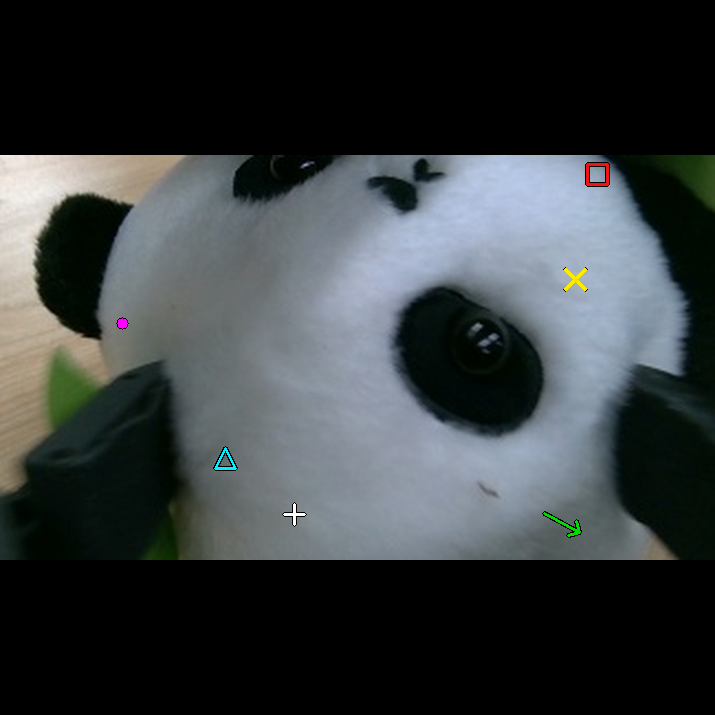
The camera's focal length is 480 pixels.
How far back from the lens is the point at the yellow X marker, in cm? 8.1 centimetres.
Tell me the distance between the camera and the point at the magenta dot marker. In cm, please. 9.4 centimetres.
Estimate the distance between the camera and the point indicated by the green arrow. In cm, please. 7.7 centimetres.
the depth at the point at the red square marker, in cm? 8.7 centimetres.
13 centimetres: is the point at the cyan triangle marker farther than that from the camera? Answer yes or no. No.
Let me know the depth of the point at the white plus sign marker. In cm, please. 6.7 centimetres.
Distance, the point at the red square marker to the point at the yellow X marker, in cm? 2.2 centimetres.
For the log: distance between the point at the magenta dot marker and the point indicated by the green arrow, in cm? 9.2 centimetres.
